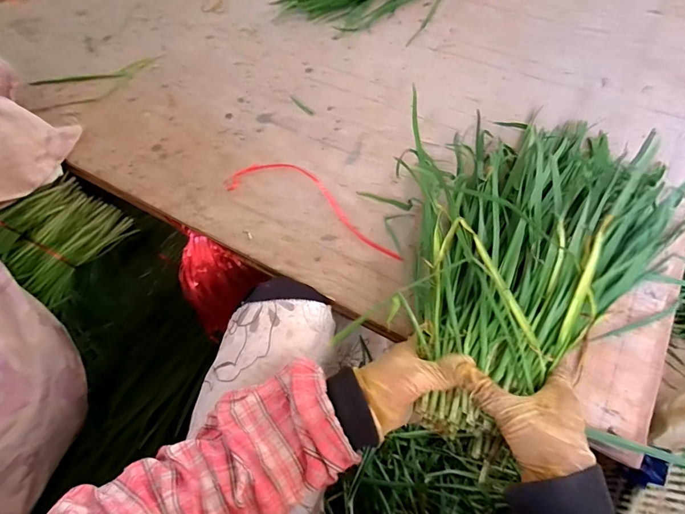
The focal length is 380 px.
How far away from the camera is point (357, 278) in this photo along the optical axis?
46.0cm

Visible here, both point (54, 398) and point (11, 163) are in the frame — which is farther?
point (54, 398)

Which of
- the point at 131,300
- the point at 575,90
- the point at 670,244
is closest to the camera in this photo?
the point at 670,244

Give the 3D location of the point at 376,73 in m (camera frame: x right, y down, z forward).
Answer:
(0.056, -0.298, 0.625)

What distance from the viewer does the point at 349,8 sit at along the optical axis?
0.69 metres

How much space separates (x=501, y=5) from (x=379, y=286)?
1.833ft

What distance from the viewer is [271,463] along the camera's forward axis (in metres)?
0.30

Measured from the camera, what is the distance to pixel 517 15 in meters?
0.65

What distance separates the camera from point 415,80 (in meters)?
0.60

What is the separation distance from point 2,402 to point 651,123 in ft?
3.20

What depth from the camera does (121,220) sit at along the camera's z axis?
0.67 meters

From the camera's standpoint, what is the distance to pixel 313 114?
587 mm

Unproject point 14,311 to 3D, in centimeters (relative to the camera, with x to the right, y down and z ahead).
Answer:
(-44.5, 7.4, 52.3)

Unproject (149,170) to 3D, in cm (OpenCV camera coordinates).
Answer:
(-28.1, -12.6, 56.0)

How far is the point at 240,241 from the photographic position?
49.4 centimetres

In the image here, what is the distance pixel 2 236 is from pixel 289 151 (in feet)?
1.43

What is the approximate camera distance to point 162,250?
2.527 feet

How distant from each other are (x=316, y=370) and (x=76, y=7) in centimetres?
88.2

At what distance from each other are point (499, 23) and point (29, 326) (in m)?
0.86

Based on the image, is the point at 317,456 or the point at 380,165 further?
the point at 380,165

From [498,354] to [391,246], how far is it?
7.20 inches

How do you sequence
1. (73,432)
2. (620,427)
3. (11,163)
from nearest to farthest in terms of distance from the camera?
(620,427) → (11,163) → (73,432)

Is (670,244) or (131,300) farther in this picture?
(131,300)
